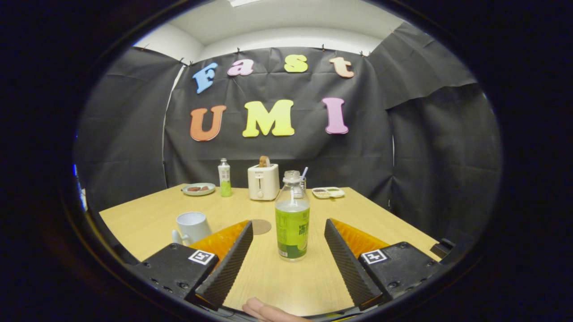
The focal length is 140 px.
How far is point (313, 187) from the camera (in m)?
0.930
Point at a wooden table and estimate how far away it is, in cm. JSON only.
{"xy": [380, 219], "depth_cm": 36.2}
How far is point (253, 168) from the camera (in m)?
0.642
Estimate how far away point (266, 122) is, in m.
0.924
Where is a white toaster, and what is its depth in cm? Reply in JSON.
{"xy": [263, 181], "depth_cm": 62.8}
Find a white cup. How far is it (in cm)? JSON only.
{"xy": [192, 226], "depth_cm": 21.4}
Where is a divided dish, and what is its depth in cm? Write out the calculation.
Location: (328, 192)
Opposite edges: (312, 193), (344, 192)
Size in pixels = √((344 - 312)² + (193 - 192)²) = 32 px
Physical size ≈ 15.8 cm
Depth = focal length × physical size / size in pixels = 140 × 15.8 / 32 = 69.1 cm
